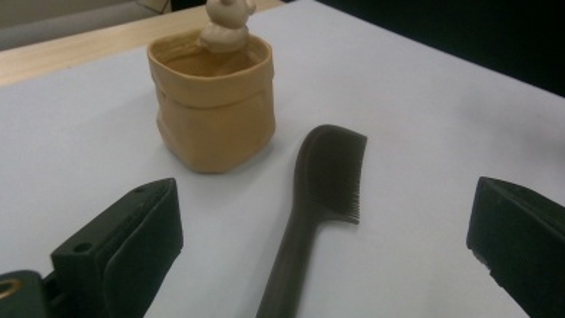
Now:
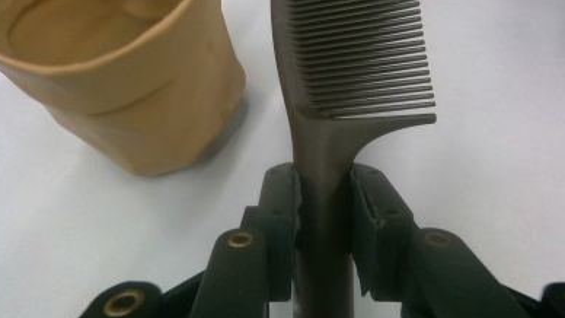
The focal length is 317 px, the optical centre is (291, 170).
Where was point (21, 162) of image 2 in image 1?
[117, 148]
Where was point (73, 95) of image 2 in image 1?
[191, 93]
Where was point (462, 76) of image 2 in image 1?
[426, 162]
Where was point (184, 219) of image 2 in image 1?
[214, 202]
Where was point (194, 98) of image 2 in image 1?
[245, 121]
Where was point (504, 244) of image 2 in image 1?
[445, 269]
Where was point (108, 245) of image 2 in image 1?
hidden
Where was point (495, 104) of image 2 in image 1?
[449, 182]
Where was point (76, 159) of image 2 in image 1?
[152, 154]
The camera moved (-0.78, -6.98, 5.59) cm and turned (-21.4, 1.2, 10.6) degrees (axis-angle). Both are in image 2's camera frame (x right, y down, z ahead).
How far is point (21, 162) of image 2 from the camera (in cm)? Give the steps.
Same point in image 1: (117, 148)
Lens distortion: small
Without the rotation = (117, 148) rotated by (21.4, -1.2, -10.6) degrees = (81, 58)
Disparity in y = 58 - 162 = -104 px
Pixels from centre = 58 - 170 = -112 px
Depth = (focal length * move down - pixels from centre * move ahead) / disparity = (317 * (-6.98) - (-112) * 5.59) / (-104) = (-2212.66 - (-626.08)) / (-104) = -1586.58 / (-104) = 15.3 cm
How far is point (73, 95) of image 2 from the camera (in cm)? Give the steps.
Same point in image 1: (191, 93)
Lens distortion: small
Without the rotation = (191, 93) rotated by (21.4, -1.2, -10.6) degrees = (139, -27)
Disparity in y = -27 - 95 = -122 px
Pixels from centre = -27 - 170 = -197 px
Depth = (focal length * move down - pixels from centre * move ahead) / disparity = (317 * (-6.98) - (-197) * 5.59) / (-122) = (-2212.66 - (-1101.23)) / (-122) = -1111.43 / (-122) = 9.1 cm
